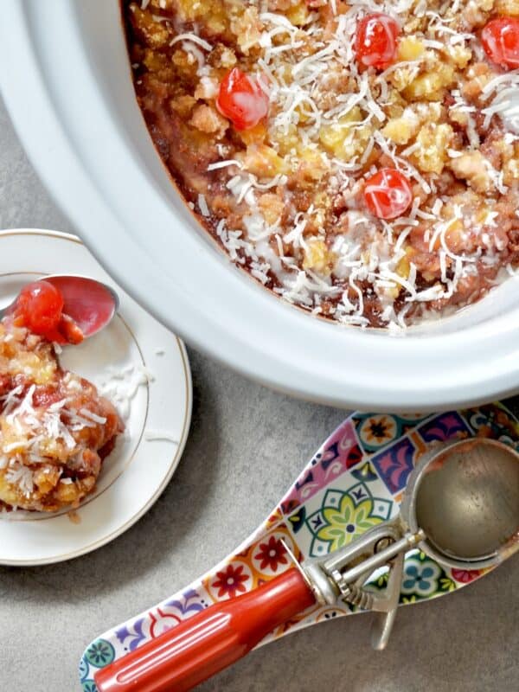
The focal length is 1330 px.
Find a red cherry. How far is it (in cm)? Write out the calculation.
Location: (241, 99)
Edges: (229, 72), (253, 126)
Apparent size = sqrt((253 - 229)**2 + (126 - 72)**2) = 59 px
Actual size ~ 2.2 cm
Distance = focal length * actual size / apparent size = 1330 * 2.2 / 59 = 49.6 cm
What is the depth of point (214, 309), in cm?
45.9
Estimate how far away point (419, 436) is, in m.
0.602
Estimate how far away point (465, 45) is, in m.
0.506
